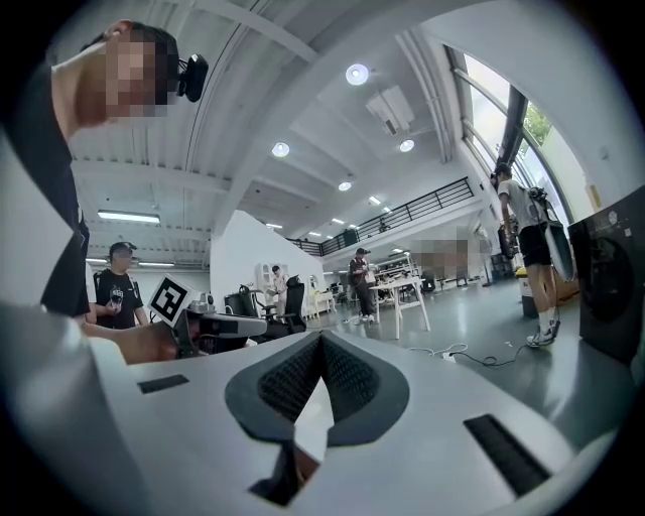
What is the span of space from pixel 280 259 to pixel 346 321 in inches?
110.50

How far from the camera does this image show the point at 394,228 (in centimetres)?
594.2

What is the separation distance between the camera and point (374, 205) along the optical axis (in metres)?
7.703

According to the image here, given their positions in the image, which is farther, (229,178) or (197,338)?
(229,178)

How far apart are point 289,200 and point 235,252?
475.5cm

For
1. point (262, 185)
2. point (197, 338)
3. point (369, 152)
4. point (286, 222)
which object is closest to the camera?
point (197, 338)

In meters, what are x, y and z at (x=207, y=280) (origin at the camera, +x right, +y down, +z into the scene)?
(-4.187, 0.910, 4.762)

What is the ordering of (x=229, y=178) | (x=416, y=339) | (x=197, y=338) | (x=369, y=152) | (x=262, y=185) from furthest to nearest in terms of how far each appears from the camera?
(x=262, y=185) → (x=369, y=152) → (x=229, y=178) → (x=416, y=339) → (x=197, y=338)

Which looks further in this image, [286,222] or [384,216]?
[286,222]

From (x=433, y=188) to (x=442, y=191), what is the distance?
38.8 cm

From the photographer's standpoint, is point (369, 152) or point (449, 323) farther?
point (369, 152)

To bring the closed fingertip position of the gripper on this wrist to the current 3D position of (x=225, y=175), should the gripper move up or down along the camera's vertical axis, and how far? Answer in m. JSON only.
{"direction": "up", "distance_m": 1.212}

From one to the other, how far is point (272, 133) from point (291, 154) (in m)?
4.498

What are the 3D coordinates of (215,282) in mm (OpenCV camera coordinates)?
(-2215, 560, 2769)

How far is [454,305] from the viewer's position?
253.1 cm

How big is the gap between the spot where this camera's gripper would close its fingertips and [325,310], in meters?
6.117

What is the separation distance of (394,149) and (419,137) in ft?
3.644

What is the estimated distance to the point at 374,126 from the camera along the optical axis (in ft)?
13.209

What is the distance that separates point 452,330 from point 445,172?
6.042 metres

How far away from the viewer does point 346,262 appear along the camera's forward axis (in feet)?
26.252

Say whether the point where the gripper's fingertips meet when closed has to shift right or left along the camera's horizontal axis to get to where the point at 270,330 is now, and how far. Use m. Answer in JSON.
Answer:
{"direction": "left", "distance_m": 0.656}

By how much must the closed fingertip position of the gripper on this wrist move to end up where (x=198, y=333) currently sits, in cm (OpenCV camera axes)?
(-18.2, 6.6, 7.3)

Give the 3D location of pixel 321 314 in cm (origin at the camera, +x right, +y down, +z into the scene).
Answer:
(2.5, 212.4, 523.5)

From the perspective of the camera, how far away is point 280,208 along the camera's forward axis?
7.917 meters

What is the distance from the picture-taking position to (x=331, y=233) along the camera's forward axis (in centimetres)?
902.4

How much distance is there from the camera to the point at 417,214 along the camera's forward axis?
5.389 m

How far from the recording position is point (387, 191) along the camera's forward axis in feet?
21.280
